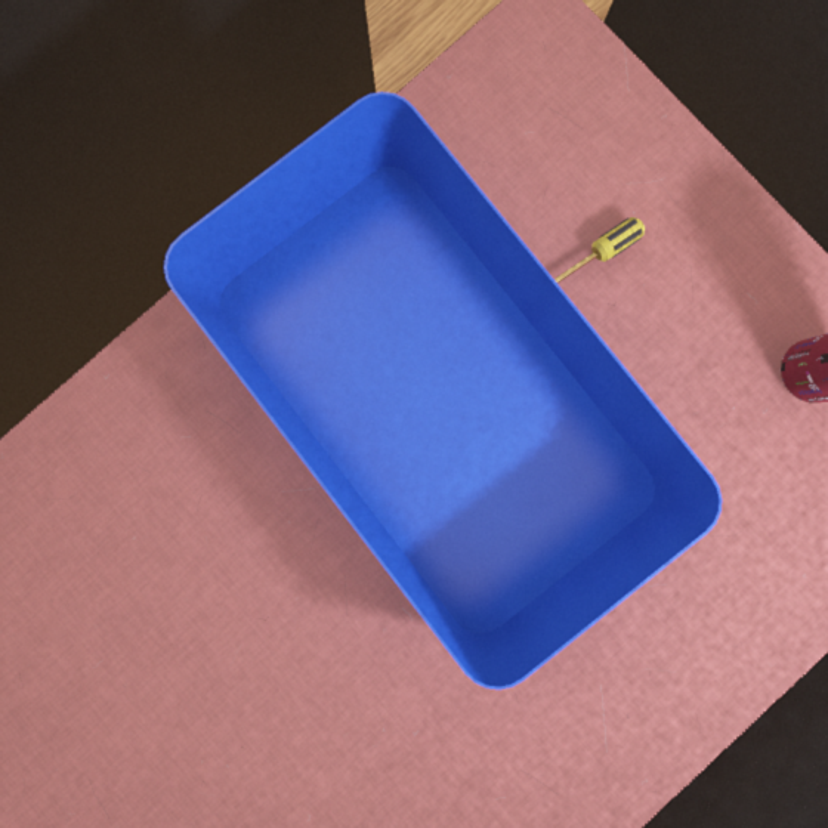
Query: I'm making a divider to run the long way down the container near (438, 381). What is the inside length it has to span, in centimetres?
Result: 36.2 cm
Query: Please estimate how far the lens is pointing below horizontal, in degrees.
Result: 87 degrees
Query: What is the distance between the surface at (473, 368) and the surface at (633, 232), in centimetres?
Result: 16.8 cm
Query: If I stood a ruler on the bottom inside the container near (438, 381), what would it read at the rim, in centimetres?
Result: 9.3 cm
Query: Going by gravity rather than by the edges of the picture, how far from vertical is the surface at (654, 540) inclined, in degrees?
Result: 0 degrees
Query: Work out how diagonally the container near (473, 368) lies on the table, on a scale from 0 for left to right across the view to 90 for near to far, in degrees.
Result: 52 degrees
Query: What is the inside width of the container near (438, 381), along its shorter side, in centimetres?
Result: 19.9 cm
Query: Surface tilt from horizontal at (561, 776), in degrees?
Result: 0 degrees
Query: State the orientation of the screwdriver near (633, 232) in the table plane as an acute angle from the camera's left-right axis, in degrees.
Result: 34 degrees
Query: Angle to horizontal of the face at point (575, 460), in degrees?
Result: 0 degrees
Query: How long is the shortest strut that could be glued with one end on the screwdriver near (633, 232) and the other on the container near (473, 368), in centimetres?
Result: 0.7 cm
